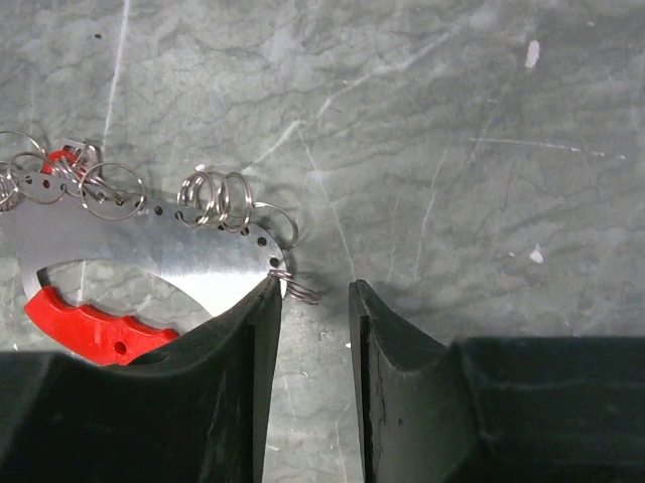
<question>Where along the depth axis is the point at [139, 246], counting from the camera?
A) 0.288 m
B) 0.180 m</question>
<answer>B)</answer>
<question>Calculate the distance from the point at [276, 267] to the point at [569, 262].
A) 0.405 m
B) 0.057 m
C) 0.210 m
D) 0.109 m</question>
<answer>D)</answer>
<question>Give me the range from the camera to the point at [234, 283].
A) 0.614 m
B) 0.171 m
C) 0.324 m
D) 1.162 m</question>
<answer>B)</answer>
<question>What distance separates the point at [75, 248] from the camera?
A) 0.189 m
B) 0.102 m</question>
<answer>A)</answer>
<question>Nearer to camera: the point at [569, 262], or the point at [276, 267]?
A) the point at [569, 262]
B) the point at [276, 267]</question>
<answer>A)</answer>
<question>How much depth separates the point at [160, 355] from the point at [161, 191]?
A) 0.045 m
B) 0.093 m
C) 0.191 m</question>
<answer>B)</answer>
